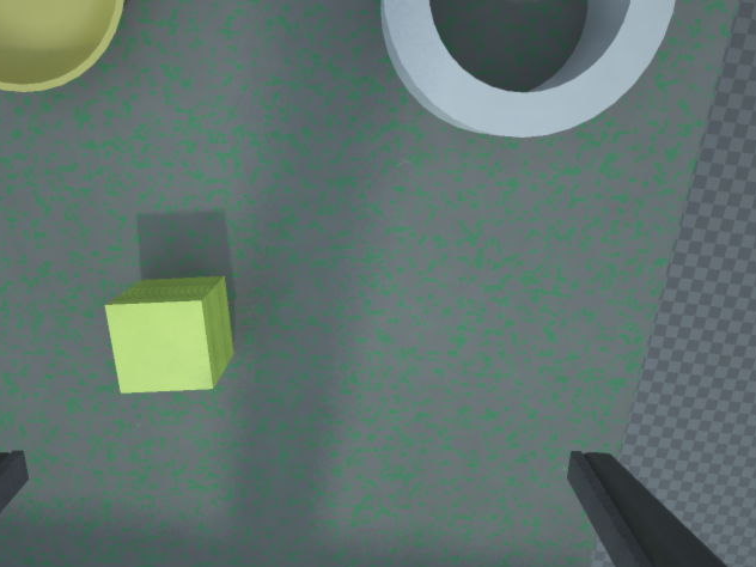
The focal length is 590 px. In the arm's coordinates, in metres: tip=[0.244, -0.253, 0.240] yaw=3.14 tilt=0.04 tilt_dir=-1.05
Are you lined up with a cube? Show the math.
Cube: at (170, 334)
Going straight down, the gripper lands at: (343, 257)
Error right in the image ~ -0.074 m
Error up in the image ~ -0.026 m
Image right, in the arm's axes = (cos(yaw), sin(yaw)) = (cos(3.14), sin(3.14)) = (-1.000, 0.002)
Image up, in the arm's axes = (-sin(yaw), cos(yaw)) = (-0.002, -1.000)
Move = error right * image right + error up * image up = -0.074 * (-1.000, 0.002) + (-0.026) * (-0.002, -1.000) = (0.074, 0.026) m
Goal = tip + move = (0.244, -0.253) + (0.074, 0.026) = (0.318, -0.227) m
Length of the move = sqrt(0.074**2 + 0.026**2) = 0.078 m
Lined up (within 0.02 m)? 0.078 >= 0.02, so no
